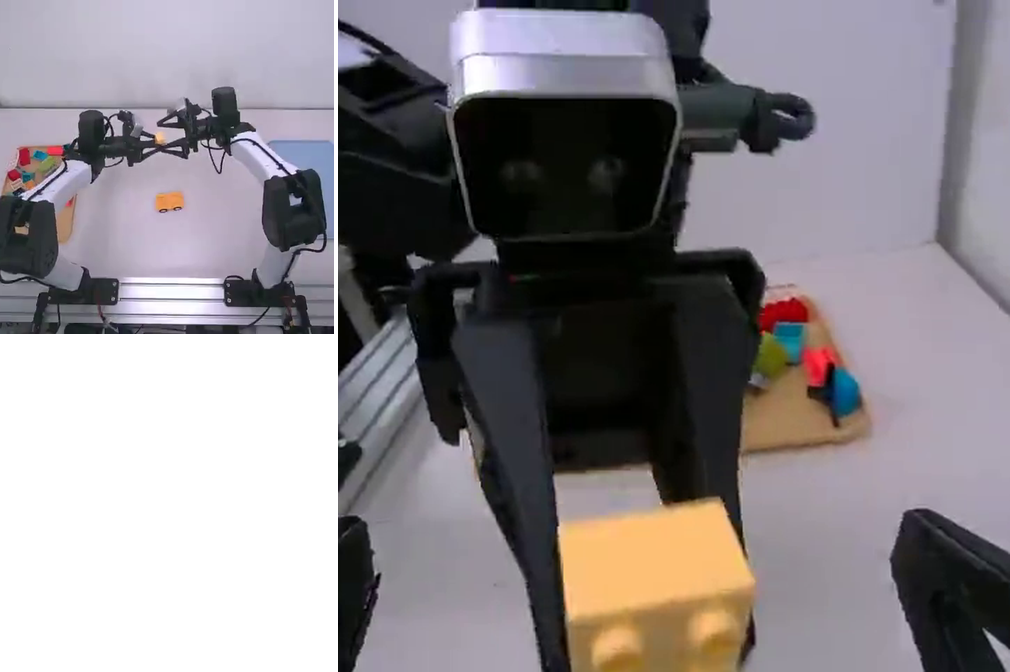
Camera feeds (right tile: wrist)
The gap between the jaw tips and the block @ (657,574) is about 6 millimeters.
